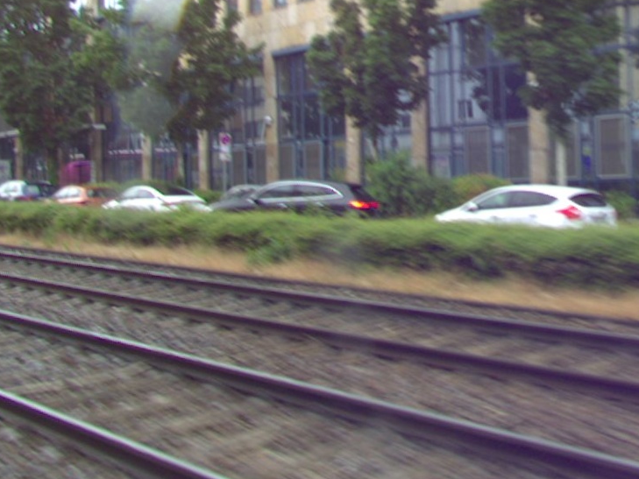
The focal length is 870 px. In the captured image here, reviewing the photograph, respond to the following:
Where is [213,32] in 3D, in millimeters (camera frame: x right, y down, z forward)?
(-3983, -7768, 34653)

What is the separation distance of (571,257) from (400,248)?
283 cm

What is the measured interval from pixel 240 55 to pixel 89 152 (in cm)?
1496

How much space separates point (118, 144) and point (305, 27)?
609 inches

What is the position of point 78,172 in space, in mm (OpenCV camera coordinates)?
(-12599, -3559, 50202)

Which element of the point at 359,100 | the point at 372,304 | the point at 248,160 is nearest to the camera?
the point at 372,304

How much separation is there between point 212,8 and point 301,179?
6.91 meters

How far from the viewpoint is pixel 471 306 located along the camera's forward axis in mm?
10354

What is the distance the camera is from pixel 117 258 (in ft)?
58.4

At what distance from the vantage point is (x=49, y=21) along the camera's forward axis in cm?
4042

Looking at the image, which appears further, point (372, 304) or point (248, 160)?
point (248, 160)

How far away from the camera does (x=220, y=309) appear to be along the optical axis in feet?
40.5

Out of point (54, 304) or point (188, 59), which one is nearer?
point (54, 304)

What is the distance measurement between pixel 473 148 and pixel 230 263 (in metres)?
13.2

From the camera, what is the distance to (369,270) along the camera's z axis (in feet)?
41.7

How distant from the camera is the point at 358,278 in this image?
41.9ft

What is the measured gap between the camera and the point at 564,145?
19778mm

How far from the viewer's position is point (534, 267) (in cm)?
1034

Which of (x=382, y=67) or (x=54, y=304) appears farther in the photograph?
(x=382, y=67)

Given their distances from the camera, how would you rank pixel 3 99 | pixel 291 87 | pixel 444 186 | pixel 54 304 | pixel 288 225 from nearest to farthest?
pixel 54 304
pixel 288 225
pixel 444 186
pixel 291 87
pixel 3 99

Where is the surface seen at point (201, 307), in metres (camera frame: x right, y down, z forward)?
(-1.54, 0.89, 12.51)

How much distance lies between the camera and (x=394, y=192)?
914 inches

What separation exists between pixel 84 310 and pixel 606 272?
22.9 ft
